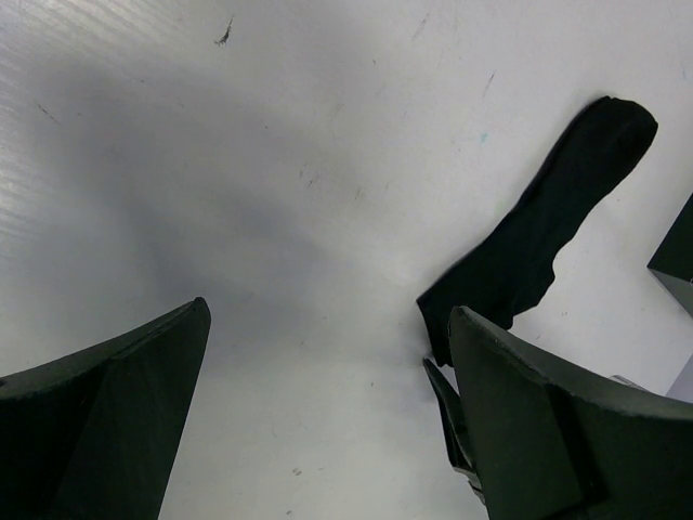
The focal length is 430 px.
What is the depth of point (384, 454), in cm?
35.8
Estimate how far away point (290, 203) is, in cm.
22.5
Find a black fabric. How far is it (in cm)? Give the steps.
Pixel: (501, 281)
Edge pixels: (433, 352), (644, 109)
Span in pixels = √((644 − 433)² + (352 − 109)²) = 322 px
Actual span ≈ 26.1 cm
Depth = focal length × actual span ÷ span in pixels = 430 × 26.1 ÷ 322 = 34.9 cm
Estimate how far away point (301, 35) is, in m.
0.195
